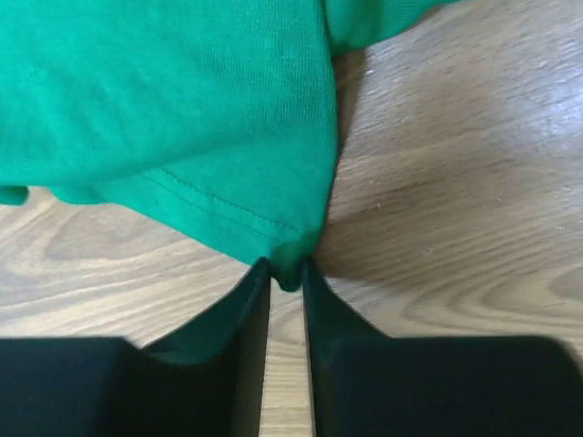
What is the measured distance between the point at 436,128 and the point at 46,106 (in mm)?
122

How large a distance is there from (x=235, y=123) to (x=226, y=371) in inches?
2.77

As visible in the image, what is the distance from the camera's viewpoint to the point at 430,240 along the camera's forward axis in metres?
0.130

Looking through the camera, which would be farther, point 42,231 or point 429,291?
point 42,231

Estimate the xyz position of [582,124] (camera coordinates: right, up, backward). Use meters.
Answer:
(0.072, 0.023, -0.100)

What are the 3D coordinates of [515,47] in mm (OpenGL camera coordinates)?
(54, 41, -98)

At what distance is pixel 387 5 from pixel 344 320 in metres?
0.073

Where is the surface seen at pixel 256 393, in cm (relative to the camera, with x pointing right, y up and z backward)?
(-0.9, -4.6, -11.0)

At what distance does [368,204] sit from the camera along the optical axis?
132 mm

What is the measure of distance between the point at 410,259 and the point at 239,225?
59mm

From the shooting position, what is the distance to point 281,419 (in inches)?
8.01

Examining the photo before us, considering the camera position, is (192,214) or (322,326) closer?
(322,326)

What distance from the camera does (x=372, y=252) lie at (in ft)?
0.459

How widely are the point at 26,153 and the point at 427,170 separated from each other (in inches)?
5.17

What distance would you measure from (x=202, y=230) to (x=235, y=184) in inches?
1.03

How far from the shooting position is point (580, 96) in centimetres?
9.7

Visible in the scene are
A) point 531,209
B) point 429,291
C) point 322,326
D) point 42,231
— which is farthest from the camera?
point 42,231

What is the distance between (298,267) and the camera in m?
0.149

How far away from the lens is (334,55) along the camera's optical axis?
0.115m

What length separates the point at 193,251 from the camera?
17.3 cm

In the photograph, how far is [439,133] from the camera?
114 mm

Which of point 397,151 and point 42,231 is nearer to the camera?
point 397,151

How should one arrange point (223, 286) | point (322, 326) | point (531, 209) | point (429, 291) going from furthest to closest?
point (223, 286), point (429, 291), point (531, 209), point (322, 326)
